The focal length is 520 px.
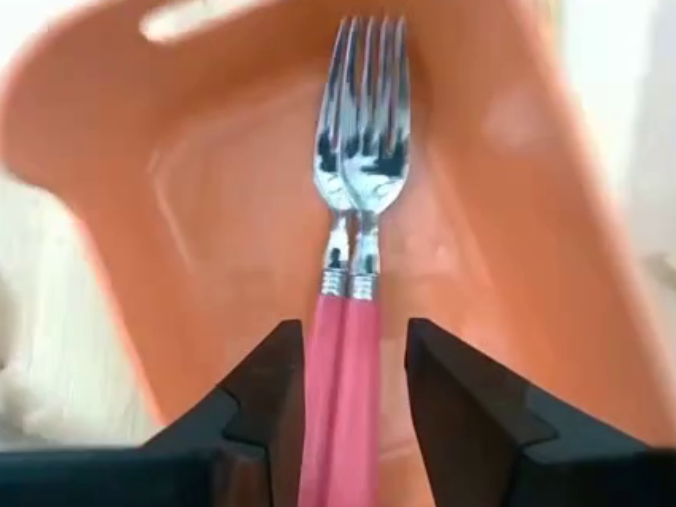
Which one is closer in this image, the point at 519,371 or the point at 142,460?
the point at 142,460

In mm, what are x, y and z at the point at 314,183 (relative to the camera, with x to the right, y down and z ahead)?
(-10, -28, 208)

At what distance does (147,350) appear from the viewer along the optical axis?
170mm

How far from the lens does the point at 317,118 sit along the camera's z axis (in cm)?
20.6

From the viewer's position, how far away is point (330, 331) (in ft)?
0.643

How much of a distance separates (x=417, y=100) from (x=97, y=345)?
16.2cm

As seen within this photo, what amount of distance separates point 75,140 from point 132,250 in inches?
1.71

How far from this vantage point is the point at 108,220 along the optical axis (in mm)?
173

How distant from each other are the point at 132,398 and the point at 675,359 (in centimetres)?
22.1

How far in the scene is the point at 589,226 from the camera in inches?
5.68

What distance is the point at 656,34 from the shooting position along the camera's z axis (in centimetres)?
21.5

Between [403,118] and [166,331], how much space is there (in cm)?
11.6

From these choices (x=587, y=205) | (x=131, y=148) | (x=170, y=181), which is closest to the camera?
(x=587, y=205)

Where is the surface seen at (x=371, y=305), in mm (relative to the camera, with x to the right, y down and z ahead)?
(12, 20, 198)

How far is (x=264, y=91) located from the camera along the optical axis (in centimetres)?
20.1

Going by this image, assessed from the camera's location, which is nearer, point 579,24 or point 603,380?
point 603,380

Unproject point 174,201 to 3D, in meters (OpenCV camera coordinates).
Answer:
(-0.066, -0.021, 0.206)

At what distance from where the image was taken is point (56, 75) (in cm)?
13.9

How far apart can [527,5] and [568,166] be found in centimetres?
4.4

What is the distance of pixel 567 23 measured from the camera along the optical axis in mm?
214

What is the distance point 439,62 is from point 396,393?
125 millimetres

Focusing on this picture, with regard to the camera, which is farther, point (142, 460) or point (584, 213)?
point (584, 213)

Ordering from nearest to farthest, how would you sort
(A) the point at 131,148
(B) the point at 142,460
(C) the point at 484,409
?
(B) the point at 142,460, (C) the point at 484,409, (A) the point at 131,148
